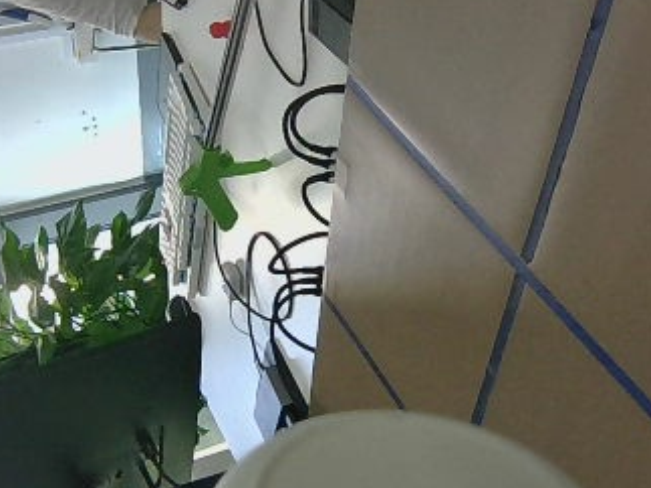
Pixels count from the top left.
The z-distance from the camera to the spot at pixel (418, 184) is 69 centimetres.
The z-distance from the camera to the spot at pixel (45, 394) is 105 centimetres.
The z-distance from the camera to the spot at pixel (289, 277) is 110 centimetres.
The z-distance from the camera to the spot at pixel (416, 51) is 65 centimetres.
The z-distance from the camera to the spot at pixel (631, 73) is 47 centimetres.
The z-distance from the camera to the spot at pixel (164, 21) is 139 centimetres.
